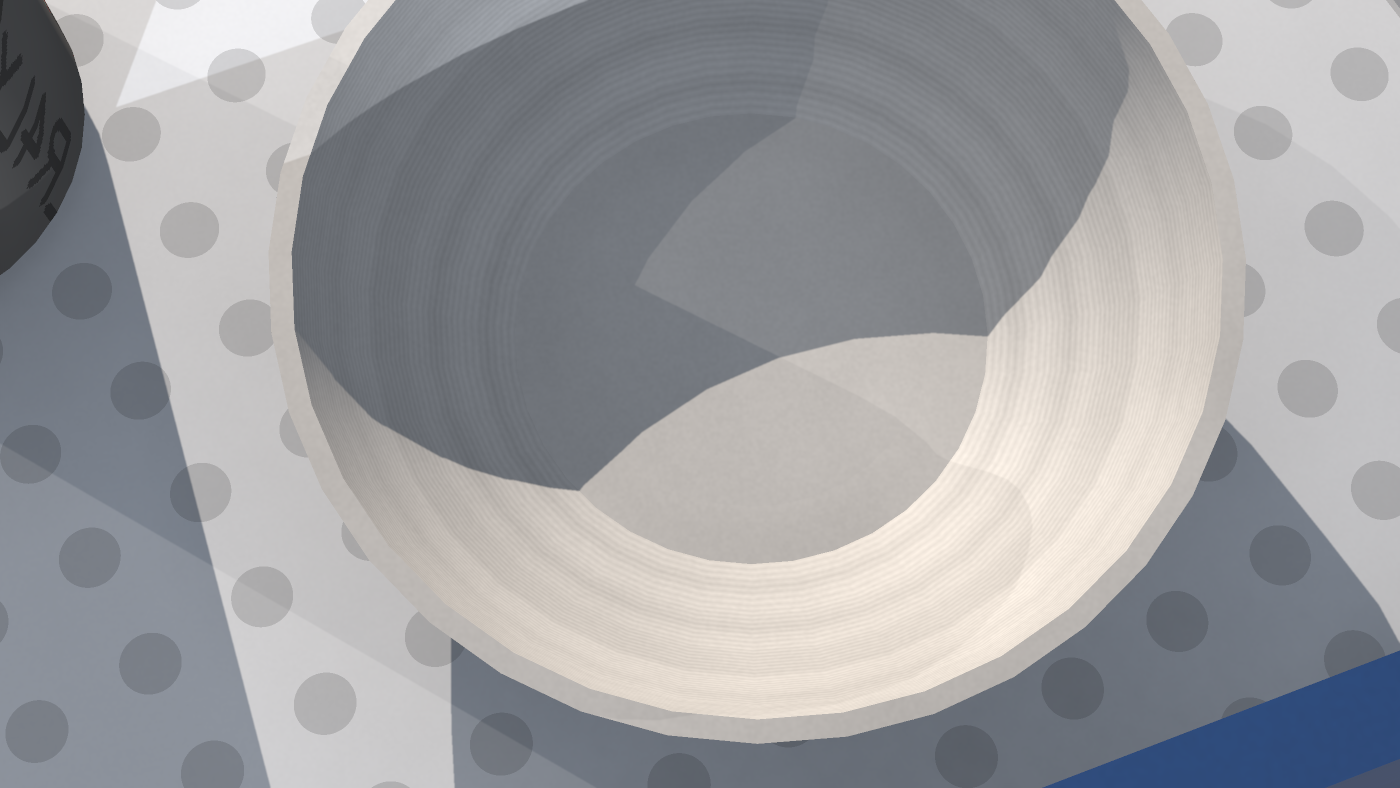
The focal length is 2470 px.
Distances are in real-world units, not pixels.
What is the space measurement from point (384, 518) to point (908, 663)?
0.070 m

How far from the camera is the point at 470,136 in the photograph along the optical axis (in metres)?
0.349

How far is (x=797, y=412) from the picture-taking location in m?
0.349

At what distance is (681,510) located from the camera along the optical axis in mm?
345

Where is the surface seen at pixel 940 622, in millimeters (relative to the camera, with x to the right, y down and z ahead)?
(32, 30, 325)

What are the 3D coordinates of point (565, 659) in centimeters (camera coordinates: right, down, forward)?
(-1.7, 3.4, 31.3)

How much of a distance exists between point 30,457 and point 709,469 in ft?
0.317

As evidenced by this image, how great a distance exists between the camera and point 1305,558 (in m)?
0.347

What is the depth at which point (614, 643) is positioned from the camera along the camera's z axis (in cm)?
32.3

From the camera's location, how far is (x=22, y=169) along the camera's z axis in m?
0.337

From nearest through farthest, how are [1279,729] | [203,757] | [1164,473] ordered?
1. [1279,729]
2. [1164,473]
3. [203,757]

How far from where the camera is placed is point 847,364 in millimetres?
351

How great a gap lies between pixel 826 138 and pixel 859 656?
81 millimetres

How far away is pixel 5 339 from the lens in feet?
1.166

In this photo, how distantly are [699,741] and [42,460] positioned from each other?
0.333ft

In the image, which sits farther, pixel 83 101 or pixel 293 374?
pixel 83 101

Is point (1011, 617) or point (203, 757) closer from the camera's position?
point (1011, 617)
